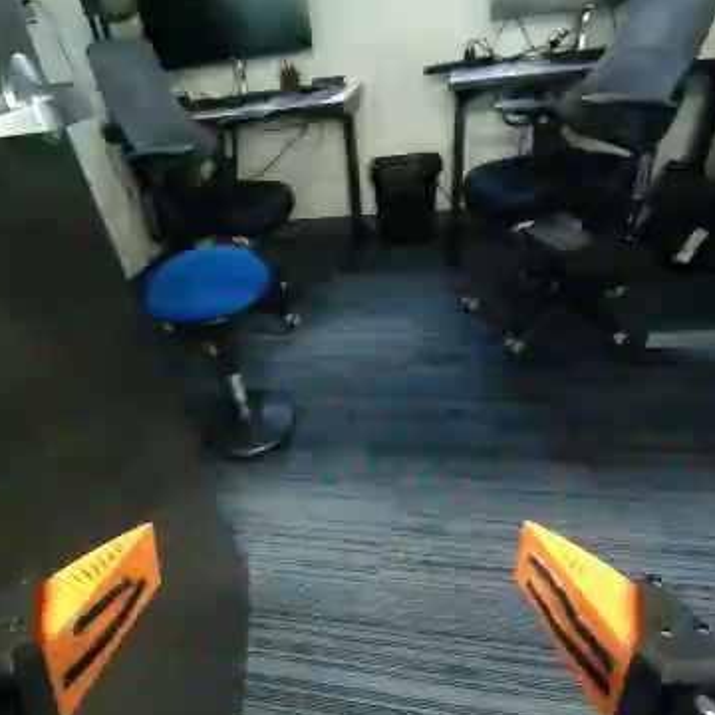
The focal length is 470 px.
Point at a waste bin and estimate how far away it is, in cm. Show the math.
Location: (406, 179)
Opposite edges: (376, 197), (435, 197)
Apparent size = 435 - 376 = 59 px
True size ≈ 32.0 cm
Distance from the camera = focal length · true size / apparent size = 470 · 32.0 / 59 = 254.9 cm
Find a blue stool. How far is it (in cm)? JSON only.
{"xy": [207, 285], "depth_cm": 116.9}
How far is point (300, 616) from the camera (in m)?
1.08
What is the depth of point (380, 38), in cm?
227.7
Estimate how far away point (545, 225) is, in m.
1.57
